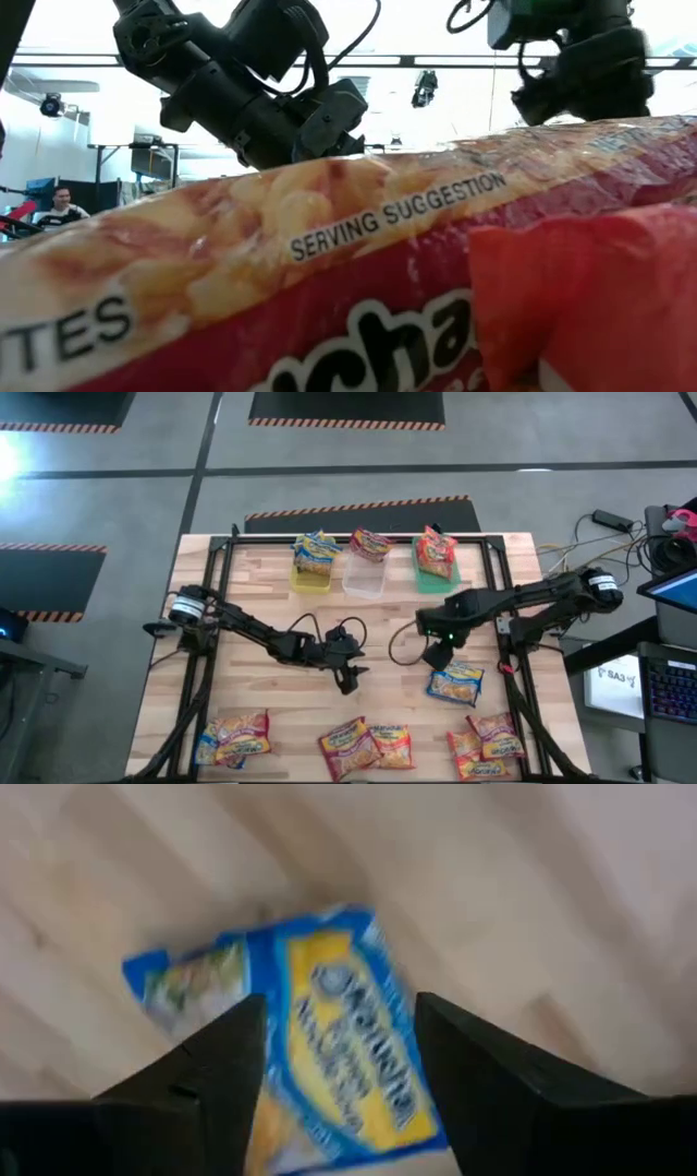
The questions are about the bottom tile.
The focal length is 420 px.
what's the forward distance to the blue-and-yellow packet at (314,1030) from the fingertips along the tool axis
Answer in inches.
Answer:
around 2.3 inches
